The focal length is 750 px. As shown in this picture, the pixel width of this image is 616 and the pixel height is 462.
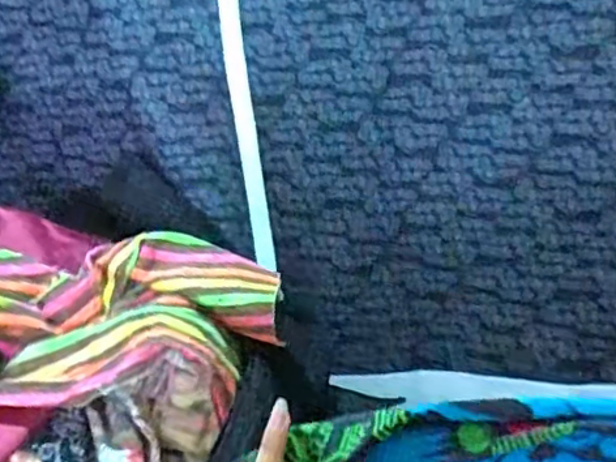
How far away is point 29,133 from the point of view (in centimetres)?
121.5

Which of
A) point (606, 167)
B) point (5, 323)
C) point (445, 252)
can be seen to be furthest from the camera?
point (445, 252)

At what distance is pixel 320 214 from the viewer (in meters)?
1.112

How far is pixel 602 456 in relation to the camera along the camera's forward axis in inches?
14.10

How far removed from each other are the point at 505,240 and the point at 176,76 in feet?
1.720

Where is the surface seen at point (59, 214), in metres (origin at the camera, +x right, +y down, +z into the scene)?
(-0.423, -0.028, 1.269)

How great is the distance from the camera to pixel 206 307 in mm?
780

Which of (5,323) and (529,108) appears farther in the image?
(529,108)

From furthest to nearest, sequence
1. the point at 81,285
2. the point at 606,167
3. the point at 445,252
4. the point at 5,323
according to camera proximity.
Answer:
the point at 445,252 → the point at 606,167 → the point at 81,285 → the point at 5,323

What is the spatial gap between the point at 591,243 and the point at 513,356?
0.656ft

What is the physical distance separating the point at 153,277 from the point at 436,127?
0.463 meters

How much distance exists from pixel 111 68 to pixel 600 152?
689 millimetres

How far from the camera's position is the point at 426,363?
1.139m

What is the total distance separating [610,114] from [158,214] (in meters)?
0.658

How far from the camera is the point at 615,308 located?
1.036 meters

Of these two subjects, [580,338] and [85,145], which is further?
[85,145]

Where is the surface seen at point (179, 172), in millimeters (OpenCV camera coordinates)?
(-195, -88, 1139)

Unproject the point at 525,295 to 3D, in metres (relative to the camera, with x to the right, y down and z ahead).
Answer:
(0.307, 0.091, 1.071)

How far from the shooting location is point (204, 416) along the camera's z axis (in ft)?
2.508

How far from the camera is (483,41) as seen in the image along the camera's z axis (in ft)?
3.273

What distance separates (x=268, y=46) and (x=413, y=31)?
0.656 ft

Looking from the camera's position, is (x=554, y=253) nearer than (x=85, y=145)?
Yes

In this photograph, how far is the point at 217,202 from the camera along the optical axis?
3.784ft
